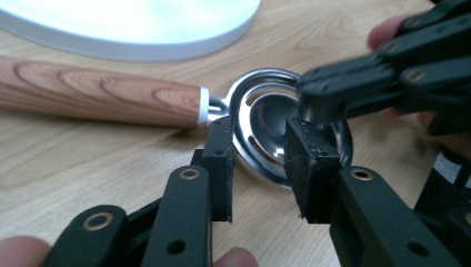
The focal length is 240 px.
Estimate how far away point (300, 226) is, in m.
0.11
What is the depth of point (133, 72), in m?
0.13
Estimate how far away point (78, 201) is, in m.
0.09
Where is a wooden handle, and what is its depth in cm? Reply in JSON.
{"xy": [56, 89], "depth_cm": 9.0}
